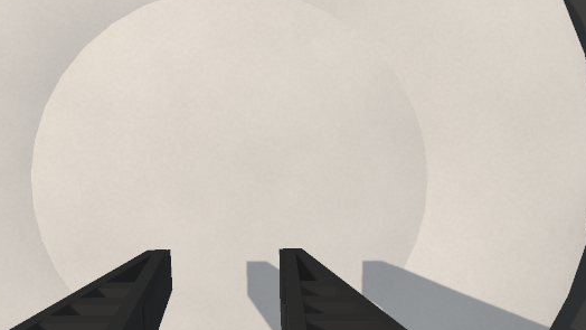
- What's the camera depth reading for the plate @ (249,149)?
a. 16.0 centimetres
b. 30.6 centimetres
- a
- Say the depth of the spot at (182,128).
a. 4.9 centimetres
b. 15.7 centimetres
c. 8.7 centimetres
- b
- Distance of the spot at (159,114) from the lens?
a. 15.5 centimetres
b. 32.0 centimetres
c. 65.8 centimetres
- a
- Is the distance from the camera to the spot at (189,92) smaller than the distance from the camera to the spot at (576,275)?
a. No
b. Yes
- b
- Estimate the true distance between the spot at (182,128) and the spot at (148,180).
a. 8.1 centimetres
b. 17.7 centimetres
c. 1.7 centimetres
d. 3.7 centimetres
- c
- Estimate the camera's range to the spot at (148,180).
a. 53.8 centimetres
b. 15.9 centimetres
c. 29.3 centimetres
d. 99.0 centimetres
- b
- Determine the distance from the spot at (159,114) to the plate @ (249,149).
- 2.5 centimetres.
